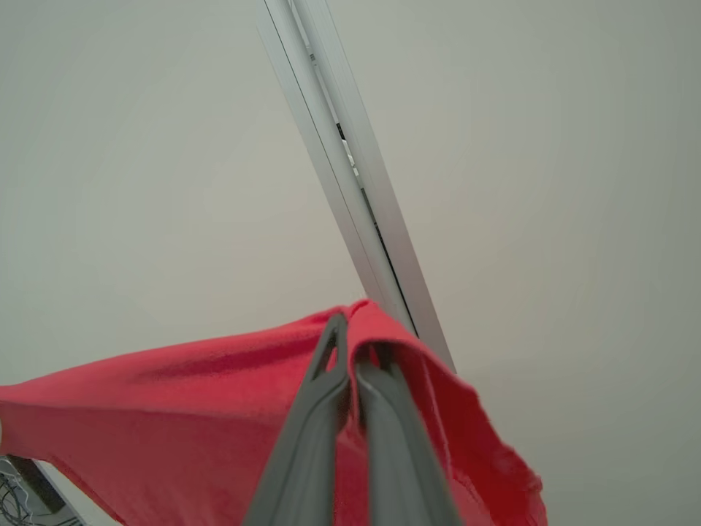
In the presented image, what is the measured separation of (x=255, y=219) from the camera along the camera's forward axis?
1.410 feet

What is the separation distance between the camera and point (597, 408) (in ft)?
1.239

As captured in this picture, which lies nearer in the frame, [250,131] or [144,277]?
[250,131]

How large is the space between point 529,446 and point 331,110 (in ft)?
1.471

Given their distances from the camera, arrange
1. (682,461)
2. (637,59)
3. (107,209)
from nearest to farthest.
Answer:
1. (637,59)
2. (682,461)
3. (107,209)

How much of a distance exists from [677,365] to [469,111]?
32.1 centimetres

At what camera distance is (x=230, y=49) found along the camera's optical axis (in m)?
0.384

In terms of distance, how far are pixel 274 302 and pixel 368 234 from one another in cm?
15.2

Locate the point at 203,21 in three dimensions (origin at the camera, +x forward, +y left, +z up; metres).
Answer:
(0.383, 0.152, 0.248)

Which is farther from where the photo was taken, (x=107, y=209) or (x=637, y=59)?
(x=107, y=209)

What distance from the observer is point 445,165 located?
0.358m

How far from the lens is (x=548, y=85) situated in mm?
312

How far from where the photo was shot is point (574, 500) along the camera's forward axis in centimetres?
42.1

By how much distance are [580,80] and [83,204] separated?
593 millimetres

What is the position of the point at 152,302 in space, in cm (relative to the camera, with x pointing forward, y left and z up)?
(51.2, 28.6, -5.7)

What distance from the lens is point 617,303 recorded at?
1.124 feet

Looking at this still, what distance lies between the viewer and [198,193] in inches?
17.36

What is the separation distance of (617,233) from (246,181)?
1.244 ft

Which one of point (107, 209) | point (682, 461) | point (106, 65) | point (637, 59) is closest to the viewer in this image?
point (637, 59)

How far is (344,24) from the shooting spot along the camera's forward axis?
1.148 ft

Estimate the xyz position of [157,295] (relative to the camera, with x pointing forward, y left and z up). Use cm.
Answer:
(50.6, 27.5, -4.6)

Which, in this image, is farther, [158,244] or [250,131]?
[158,244]

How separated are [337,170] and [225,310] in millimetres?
241
